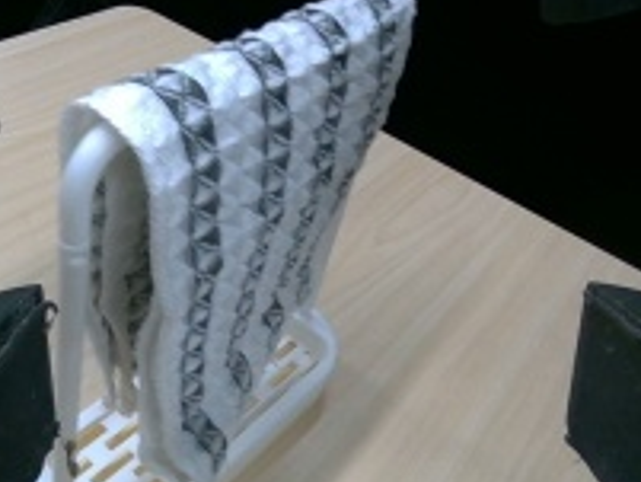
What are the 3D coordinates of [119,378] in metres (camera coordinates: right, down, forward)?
(-0.066, 0.045, 0.220)

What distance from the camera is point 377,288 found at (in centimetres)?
42.6

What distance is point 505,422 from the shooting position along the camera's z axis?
0.369m

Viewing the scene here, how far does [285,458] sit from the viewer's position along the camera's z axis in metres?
0.319

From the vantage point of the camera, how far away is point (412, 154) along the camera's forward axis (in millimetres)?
555

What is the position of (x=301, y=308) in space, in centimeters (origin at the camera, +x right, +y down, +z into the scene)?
(-1.0, 3.4, 34.6)

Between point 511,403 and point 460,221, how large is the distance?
0.156 m

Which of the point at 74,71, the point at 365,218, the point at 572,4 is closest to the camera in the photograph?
the point at 572,4

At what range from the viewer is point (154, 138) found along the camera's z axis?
0.150m

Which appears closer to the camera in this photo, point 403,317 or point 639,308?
point 639,308

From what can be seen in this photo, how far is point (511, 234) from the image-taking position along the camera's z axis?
0.503m

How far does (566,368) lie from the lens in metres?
0.413

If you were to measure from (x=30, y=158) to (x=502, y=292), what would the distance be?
0.315m

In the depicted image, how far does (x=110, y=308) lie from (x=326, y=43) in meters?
0.100

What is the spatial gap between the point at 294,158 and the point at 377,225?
268 mm

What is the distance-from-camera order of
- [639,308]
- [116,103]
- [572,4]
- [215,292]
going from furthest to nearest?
[215,292]
[572,4]
[116,103]
[639,308]

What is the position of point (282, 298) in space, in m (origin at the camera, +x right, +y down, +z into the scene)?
(-0.016, 0.023, 0.277)

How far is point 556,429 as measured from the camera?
14.73 inches

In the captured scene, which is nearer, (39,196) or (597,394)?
(597,394)

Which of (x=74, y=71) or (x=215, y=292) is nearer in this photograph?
(x=215, y=292)

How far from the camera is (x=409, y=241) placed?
18.44 inches

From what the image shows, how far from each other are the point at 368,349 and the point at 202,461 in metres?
0.178

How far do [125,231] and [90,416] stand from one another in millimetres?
140
